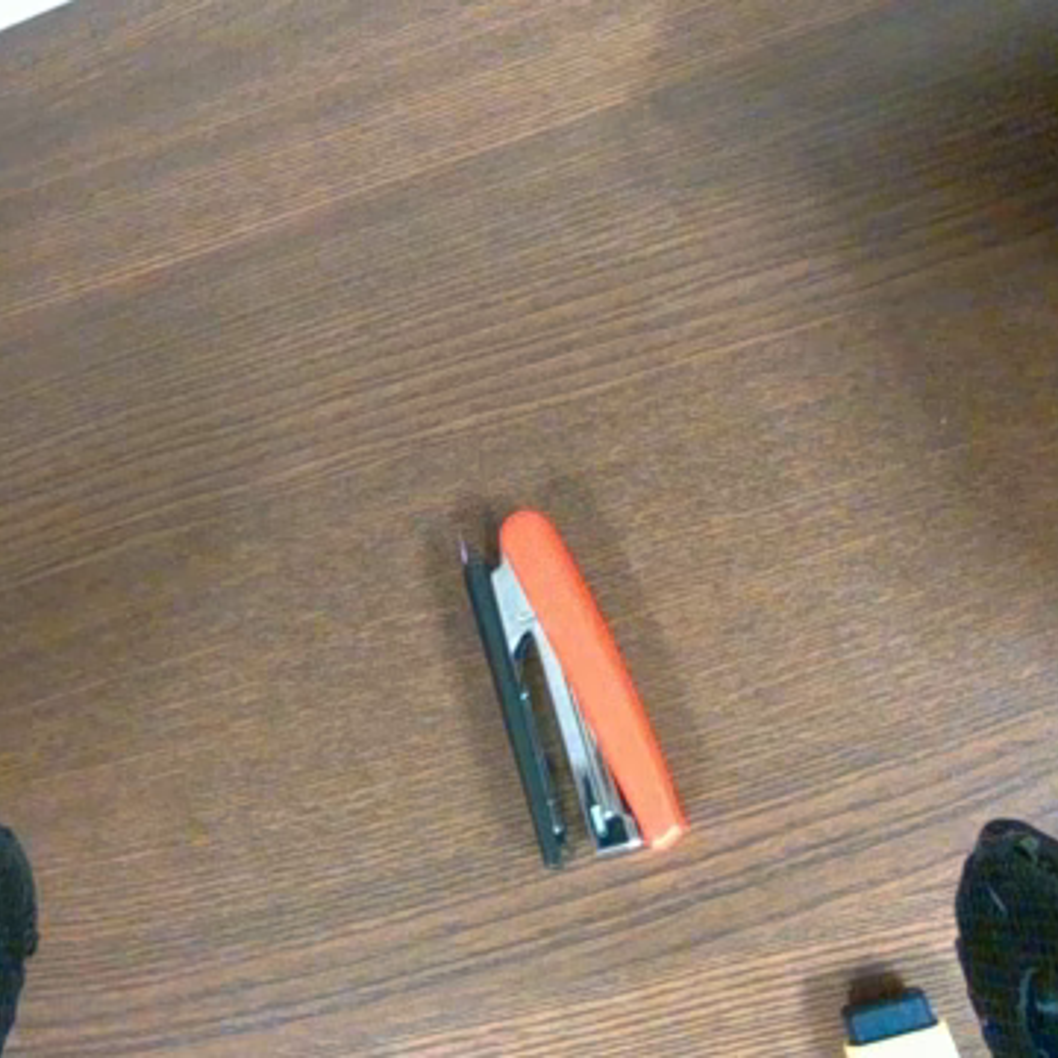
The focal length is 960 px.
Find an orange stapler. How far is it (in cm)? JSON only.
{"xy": [533, 601], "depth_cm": 27.7}
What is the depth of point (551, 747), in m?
0.285
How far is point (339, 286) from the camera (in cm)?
34.5
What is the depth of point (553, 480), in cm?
31.0
